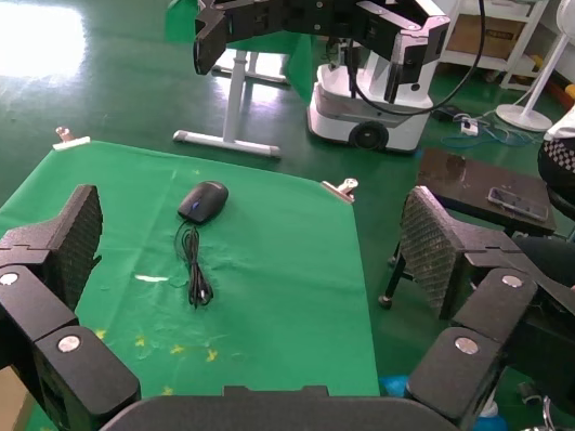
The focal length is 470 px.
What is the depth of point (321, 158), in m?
2.197
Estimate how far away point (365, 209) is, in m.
1.919
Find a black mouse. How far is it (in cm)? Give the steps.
Position in the image: (204, 200)
Endpoints: (188, 191), (220, 212)
Size in the image = sqrt((220 - 188)**2 + (212 - 191)**2) = 38 px
True size ~ 6.2 cm
Depth = focal length * true size / size in the image = 470 * 6.2 / 38 = 76.7 cm
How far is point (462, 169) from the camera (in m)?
1.342
